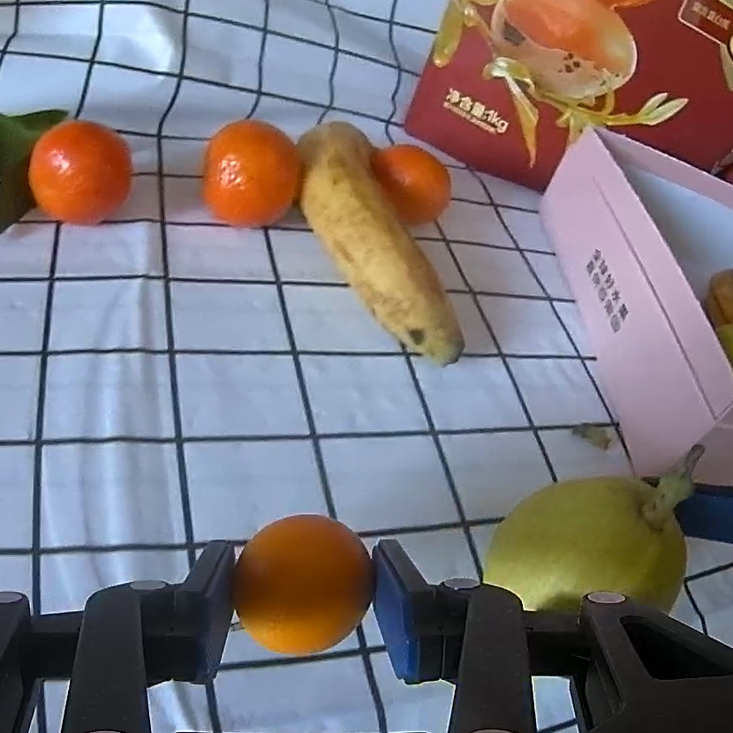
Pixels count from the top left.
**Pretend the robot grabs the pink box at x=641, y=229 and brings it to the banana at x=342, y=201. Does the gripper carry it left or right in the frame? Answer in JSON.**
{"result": "left"}

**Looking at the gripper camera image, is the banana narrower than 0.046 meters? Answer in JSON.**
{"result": true}

